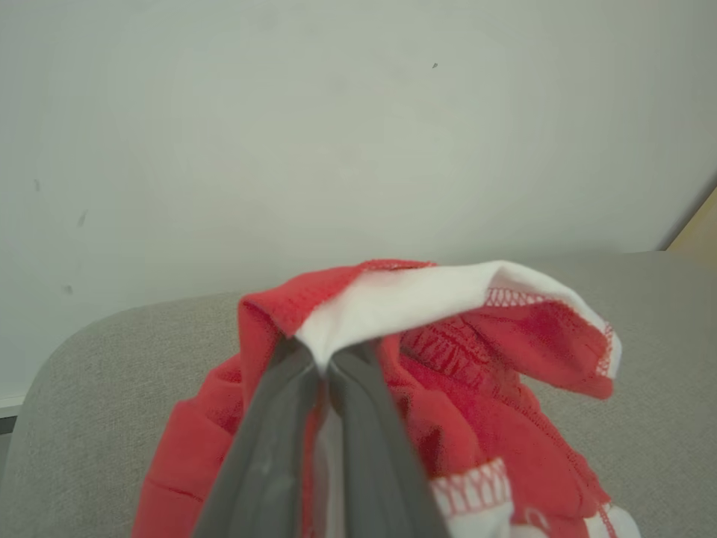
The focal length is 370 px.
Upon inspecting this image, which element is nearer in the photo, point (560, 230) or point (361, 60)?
point (361, 60)

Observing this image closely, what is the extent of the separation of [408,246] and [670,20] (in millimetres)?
387

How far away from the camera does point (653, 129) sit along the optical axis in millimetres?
522

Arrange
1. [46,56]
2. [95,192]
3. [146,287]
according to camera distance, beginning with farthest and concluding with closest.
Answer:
[146,287], [95,192], [46,56]

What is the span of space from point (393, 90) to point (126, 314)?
0.32 meters

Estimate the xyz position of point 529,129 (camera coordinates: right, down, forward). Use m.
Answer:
(0.204, -0.166, 0.459)

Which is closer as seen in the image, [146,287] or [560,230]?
[146,287]

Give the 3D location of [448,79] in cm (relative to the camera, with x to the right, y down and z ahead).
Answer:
(9.1, -19.3, 39.2)

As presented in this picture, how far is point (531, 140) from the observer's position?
469mm

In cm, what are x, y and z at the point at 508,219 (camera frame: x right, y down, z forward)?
(21.4, -7.1, 54.1)

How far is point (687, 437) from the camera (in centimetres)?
24.5

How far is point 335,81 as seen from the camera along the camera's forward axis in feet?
1.17

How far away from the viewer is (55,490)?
16.9cm

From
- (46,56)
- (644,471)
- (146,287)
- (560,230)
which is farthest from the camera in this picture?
(560,230)

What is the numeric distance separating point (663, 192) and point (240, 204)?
661mm

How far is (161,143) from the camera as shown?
0.34m

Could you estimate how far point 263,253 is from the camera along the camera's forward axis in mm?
443

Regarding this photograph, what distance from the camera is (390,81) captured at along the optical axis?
0.37m

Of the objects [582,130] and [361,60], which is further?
[582,130]

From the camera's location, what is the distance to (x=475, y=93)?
410mm

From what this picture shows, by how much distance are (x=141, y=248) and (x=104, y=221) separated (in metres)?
0.04

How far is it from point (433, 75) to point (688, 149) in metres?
0.46

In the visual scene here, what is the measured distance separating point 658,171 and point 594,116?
0.652 feet
